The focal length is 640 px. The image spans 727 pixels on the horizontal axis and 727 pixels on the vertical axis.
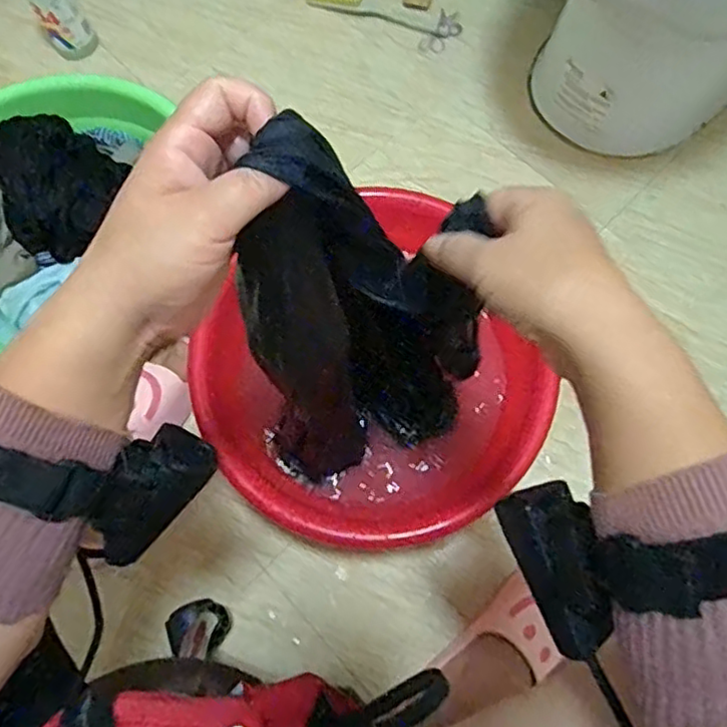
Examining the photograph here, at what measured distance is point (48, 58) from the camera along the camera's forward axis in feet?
3.177

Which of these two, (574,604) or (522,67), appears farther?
(522,67)

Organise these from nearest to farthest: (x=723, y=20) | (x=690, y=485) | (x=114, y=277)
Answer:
(x=690, y=485) < (x=114, y=277) < (x=723, y=20)

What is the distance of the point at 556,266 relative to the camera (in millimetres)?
282

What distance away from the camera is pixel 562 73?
2.610ft

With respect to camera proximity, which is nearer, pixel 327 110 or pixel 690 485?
pixel 690 485

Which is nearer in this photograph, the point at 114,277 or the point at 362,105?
the point at 114,277

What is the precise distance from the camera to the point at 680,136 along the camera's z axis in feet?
2.764

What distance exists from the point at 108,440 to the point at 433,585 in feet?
1.614

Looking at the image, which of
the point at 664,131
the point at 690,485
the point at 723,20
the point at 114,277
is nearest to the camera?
the point at 690,485

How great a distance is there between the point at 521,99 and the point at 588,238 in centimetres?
66.8

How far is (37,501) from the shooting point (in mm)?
298

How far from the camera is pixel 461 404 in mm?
709

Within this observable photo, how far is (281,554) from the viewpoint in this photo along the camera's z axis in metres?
0.726

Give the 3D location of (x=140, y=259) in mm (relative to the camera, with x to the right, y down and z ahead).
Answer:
(-97, -46, 276)

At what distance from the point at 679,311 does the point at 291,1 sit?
0.712 metres

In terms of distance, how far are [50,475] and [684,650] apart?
0.873 ft

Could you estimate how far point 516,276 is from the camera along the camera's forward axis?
0.291m

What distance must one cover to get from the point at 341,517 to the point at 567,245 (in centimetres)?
46.2

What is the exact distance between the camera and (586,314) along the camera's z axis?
0.882 ft

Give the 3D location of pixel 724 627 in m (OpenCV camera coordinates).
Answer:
(0.123, 0.089, 0.229)

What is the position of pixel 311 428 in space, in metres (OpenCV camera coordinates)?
(-0.055, 0.066, 0.693)

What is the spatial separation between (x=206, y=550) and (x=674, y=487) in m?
0.596
